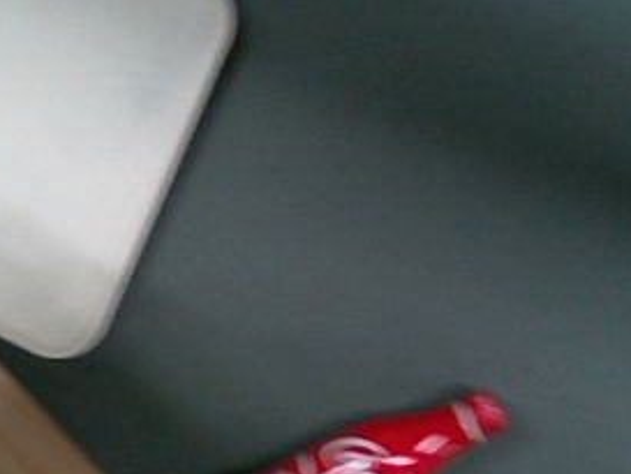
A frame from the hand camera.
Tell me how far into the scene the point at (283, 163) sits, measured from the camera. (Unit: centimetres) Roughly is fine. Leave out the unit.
58
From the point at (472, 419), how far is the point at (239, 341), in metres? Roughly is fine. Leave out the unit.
0.16
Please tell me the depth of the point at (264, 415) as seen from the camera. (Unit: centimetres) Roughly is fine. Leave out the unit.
57
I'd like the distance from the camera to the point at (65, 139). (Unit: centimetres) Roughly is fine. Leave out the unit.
59
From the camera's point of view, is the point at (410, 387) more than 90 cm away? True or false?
false
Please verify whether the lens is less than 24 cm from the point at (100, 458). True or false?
false
